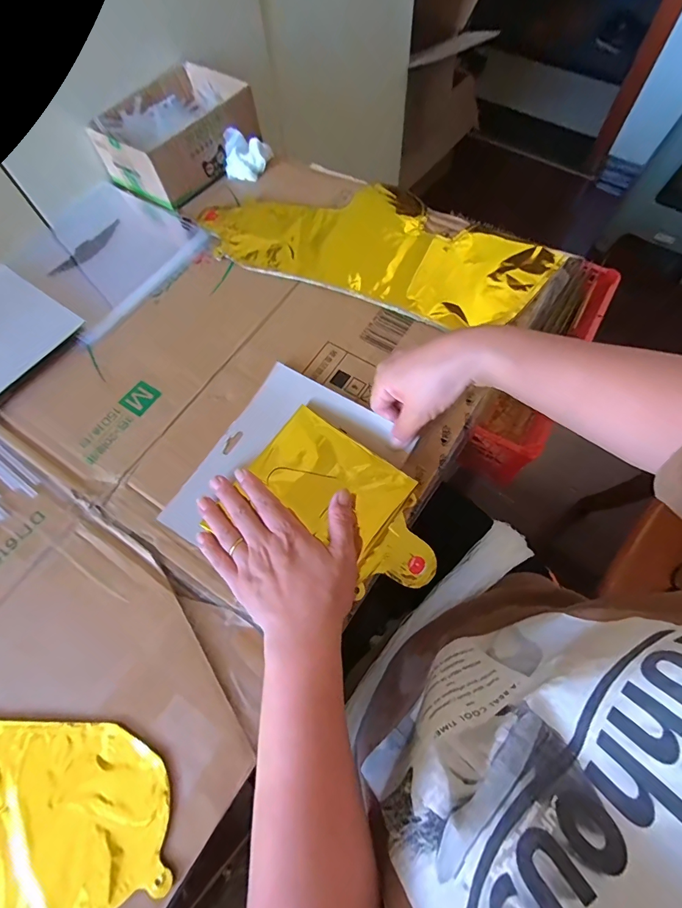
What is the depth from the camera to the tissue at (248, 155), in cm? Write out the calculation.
Opposite edges: (235, 128), (235, 180)
Physical span across the view ≈ 6.8 cm
Span in the image = 180 − 128 = 52 px
Focal length ≈ 410 px
Depth = focal length × physical span ÷ span in the image = 410 × 6.8 ÷ 52 = 53.6 cm
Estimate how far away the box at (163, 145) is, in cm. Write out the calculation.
Opposite edges: (110, 177), (250, 86)
Physical span across the view ≈ 22.3 cm
Span in the image = √((250 − 110)² + (177 − 86)²) = 167 px
Depth = focal length × physical span ÷ span in the image = 410 × 22.3 ÷ 167 = 54.7 cm
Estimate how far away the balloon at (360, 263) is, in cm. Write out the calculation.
Opposite edges: (212, 208), (529, 304)
Physical span across the view ≈ 39.5 cm
Span in the image = √((529 − 212)² + (304 − 208)²) = 331 px
Depth = focal length × physical span ÷ span in the image = 410 × 39.5 ÷ 331 = 48.9 cm
